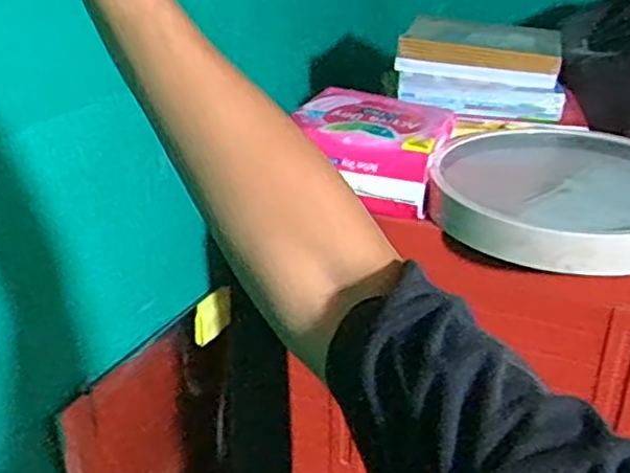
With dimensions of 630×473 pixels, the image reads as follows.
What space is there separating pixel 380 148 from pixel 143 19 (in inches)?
17.15

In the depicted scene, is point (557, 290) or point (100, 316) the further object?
point (100, 316)

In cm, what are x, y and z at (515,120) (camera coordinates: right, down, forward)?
(25.7, -14.8, 91.2)

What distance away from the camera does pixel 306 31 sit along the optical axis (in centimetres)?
110.0

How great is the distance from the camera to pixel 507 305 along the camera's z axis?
2.497ft

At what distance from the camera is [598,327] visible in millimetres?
727

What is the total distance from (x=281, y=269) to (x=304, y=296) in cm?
1.8

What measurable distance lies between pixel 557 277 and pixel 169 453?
0.850 meters

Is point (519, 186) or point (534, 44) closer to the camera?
point (519, 186)

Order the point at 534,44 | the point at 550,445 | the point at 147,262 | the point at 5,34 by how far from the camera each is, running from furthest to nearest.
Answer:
the point at 534,44, the point at 147,262, the point at 5,34, the point at 550,445

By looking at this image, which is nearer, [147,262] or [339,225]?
[339,225]

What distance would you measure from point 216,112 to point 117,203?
47.1cm

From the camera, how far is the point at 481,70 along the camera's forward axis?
0.923 m

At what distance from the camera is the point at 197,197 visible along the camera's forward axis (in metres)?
0.373

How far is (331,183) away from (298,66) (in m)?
0.840

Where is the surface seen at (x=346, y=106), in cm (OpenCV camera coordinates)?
(3.7, -15.4, 84.9)

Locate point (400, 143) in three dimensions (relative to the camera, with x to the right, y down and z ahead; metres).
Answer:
(0.089, -0.096, 0.745)

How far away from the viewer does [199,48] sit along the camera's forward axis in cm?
35.2

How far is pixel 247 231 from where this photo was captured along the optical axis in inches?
14.26

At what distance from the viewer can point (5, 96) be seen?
0.688 meters

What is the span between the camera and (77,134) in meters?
0.736

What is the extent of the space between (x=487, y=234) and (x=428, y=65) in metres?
0.332

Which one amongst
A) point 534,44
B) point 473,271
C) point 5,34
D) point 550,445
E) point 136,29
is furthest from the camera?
point 534,44
